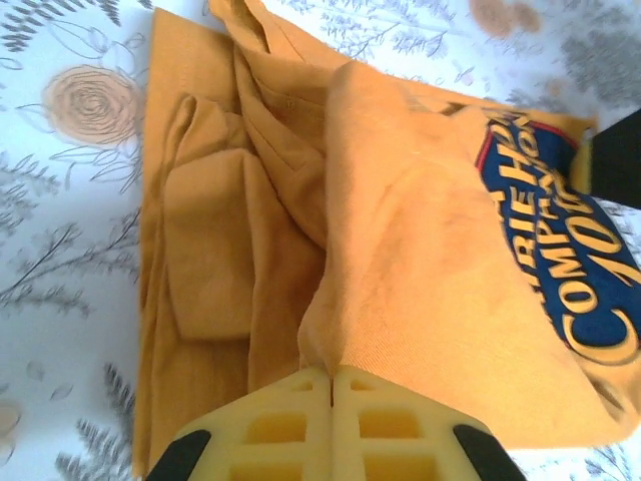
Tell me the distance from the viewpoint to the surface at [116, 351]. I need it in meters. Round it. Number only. 0.15
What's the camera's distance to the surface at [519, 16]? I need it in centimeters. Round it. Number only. 32
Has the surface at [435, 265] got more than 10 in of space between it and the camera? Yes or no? No
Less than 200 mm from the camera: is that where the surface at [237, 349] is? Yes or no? Yes
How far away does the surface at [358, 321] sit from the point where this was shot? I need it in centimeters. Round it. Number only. 11
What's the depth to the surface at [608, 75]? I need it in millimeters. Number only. 348
